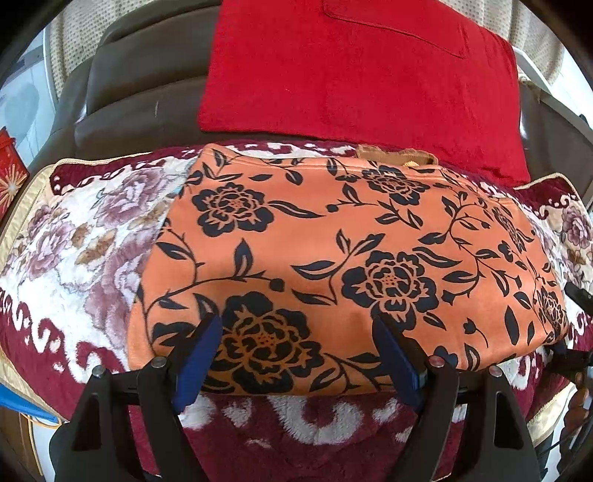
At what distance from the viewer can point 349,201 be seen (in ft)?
0.70

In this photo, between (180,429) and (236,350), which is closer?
(180,429)

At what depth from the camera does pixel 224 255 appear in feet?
0.56

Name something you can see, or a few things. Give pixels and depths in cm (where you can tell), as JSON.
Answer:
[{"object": "red plush cushion", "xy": [356, 71], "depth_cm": 34.9}, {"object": "plush maroon-and-cream floral blanket", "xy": [74, 237]}]

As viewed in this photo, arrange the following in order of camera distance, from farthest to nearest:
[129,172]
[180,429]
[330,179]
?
[129,172], [330,179], [180,429]

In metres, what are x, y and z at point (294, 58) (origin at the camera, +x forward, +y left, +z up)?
(0.337, 0.002, 0.399)

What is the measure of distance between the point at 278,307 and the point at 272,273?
0.090 ft

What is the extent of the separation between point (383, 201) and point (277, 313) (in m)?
0.15

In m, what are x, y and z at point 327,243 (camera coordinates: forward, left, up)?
(0.185, -0.026, 0.010)

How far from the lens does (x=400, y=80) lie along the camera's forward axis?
34.8 centimetres

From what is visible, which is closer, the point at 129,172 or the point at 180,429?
the point at 180,429

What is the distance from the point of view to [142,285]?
0.449ft

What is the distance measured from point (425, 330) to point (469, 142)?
1.697 feet

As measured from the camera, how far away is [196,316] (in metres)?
0.14

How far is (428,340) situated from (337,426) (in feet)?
0.28

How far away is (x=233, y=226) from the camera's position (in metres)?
0.18

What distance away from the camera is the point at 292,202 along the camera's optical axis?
21.2cm

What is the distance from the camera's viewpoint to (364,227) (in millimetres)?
195
